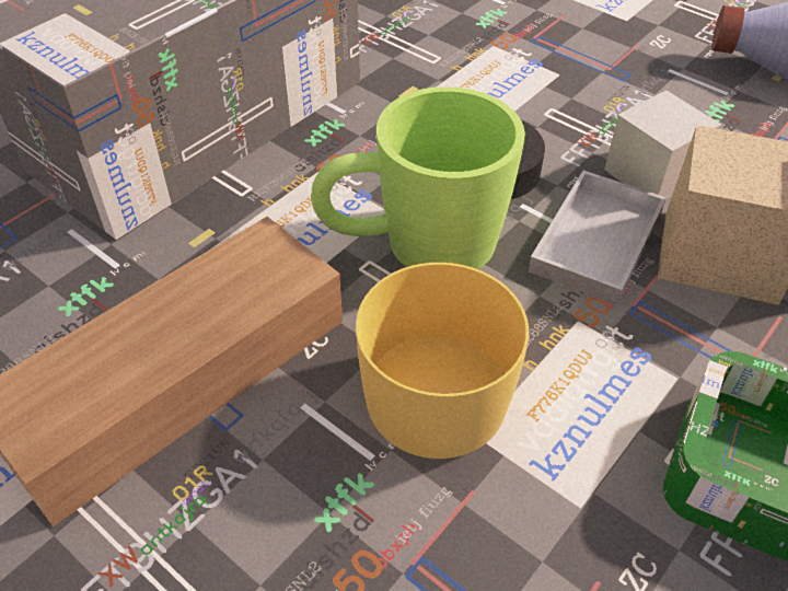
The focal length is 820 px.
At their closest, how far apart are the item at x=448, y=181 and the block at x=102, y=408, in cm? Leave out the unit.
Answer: 1.9
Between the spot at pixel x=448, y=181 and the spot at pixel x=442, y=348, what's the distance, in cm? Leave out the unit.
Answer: 8.2
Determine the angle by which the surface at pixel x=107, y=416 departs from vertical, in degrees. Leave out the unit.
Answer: 90
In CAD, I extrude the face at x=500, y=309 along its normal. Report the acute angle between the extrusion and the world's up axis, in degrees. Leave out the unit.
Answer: 88
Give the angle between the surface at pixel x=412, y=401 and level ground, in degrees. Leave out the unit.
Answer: 89
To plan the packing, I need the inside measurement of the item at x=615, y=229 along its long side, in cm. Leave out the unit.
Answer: 7.6
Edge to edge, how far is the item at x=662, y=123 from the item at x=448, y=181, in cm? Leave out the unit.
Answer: 8.3
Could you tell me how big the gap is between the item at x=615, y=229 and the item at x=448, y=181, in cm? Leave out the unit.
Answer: 2.0
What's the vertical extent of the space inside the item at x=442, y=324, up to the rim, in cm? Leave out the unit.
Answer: 4.8
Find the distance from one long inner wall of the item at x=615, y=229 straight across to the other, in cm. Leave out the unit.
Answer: 4.5
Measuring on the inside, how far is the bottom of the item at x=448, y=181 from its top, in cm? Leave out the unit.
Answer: 6.8
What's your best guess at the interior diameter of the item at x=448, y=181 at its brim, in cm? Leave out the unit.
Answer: 6.4
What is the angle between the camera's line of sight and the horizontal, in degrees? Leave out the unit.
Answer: 48
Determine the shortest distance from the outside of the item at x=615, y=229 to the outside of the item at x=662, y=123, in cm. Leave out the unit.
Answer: 0.4
